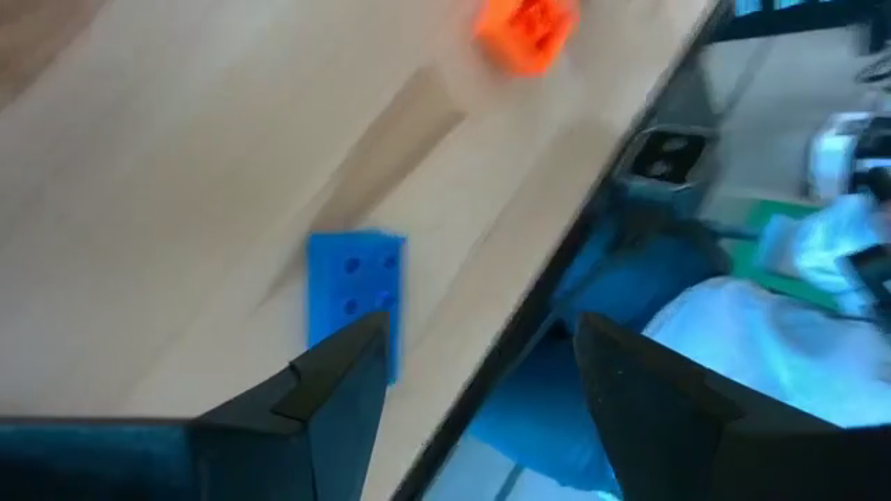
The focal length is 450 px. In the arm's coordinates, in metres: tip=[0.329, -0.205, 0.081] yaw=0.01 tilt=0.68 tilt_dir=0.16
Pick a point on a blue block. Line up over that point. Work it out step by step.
Blue block: pixel (354, 291)
Spot straight below the gripper: (358, 270)
Gap right in the picture: about -0.002 m
Gap up in the picture: about -0.008 m
Picture right, in the arm's axes = (cos(yaw), sin(yaw)) = (cos(0.01), sin(0.01)) = (1.000, 0.010)
Picture up, in the arm's axes = (-sin(yaw), cos(yaw)) = (-0.010, 1.000)
Move = gap right * picture right + gap up * picture up = -0.002 * (1.000, 0.010) + (-0.008) * (-0.010, 1.000) = (-0.002, -0.008) m
Goal = tip + move = (0.329, -0.205) + (-0.002, -0.008) = (0.327, -0.213) m
Distance to move = sqrt((-0.002)^2 + (-0.008)^2) = 0.008 m
Lined up before moving (within 0.02 m)? 0.008 < 0.02, so yes
